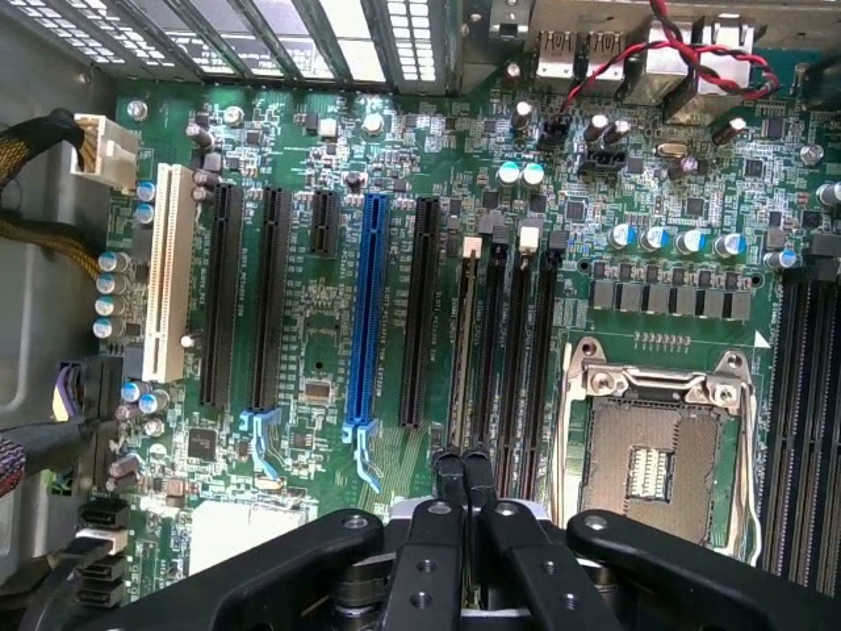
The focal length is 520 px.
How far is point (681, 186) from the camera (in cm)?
20.1
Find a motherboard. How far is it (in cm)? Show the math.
Location: (404, 279)
Edges: (102, 341), (781, 309)
Size in pixels = √((781 - 102)² + (341 - 309)²) = 680 px
Physical size ≈ 27.6 cm
Depth = focal length × physical size / size in pixels = 520 × 27.6 / 680 = 21.1 cm
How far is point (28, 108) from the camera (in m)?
0.183
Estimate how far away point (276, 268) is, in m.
0.208
